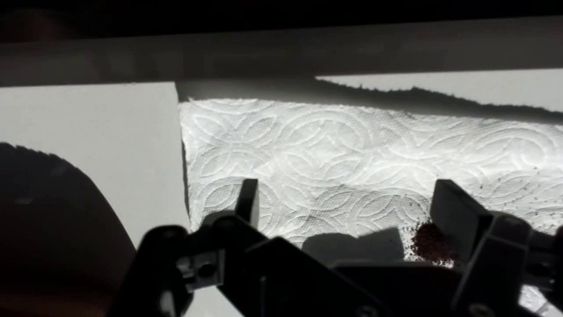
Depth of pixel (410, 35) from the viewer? Approximately 16.0 centimetres
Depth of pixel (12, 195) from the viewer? Approximately 24.3 centimetres
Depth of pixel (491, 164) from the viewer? Approximately 19.2 centimetres
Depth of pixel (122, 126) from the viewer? Approximately 20.2 centimetres
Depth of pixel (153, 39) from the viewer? Approximately 17.2 centimetres
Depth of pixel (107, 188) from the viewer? Approximately 23.1 centimetres
